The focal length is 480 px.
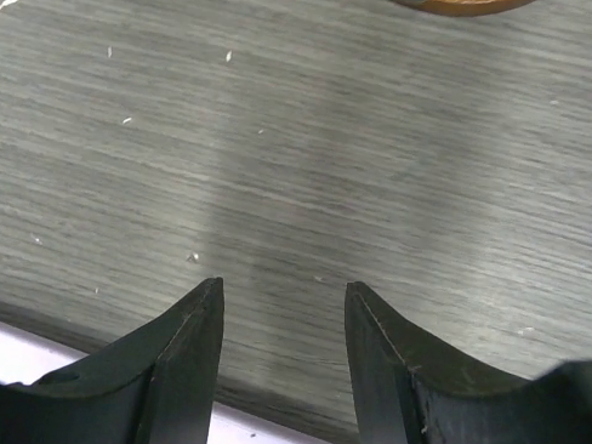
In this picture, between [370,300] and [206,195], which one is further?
[206,195]

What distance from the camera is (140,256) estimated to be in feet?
0.566

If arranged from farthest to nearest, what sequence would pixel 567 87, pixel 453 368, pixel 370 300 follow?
pixel 567 87
pixel 370 300
pixel 453 368

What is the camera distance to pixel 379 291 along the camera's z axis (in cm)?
16.5

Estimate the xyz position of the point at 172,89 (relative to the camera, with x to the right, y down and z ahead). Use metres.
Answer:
(-0.043, -0.046, 0.167)

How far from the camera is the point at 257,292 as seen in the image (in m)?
0.169

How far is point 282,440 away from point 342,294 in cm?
5.8

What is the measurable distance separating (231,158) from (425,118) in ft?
0.220

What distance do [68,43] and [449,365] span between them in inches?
6.51

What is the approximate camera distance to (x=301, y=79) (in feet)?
0.535

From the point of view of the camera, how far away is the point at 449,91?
0.159m

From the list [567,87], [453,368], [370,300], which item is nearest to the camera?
[453,368]

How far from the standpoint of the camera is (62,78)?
0.171 meters

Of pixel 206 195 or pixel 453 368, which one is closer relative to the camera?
pixel 453 368

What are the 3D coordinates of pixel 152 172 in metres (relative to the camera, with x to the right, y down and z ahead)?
(-0.051, -0.017, 0.170)

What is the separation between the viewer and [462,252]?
162mm

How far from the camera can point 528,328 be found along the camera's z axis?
0.161 metres

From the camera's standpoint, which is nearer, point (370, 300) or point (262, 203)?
point (370, 300)

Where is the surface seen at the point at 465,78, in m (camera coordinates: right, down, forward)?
(0.056, -0.047, 0.158)

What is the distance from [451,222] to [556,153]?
0.131ft

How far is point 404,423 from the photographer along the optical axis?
2.79 inches

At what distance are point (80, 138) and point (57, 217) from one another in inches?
1.20

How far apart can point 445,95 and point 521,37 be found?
0.030 meters
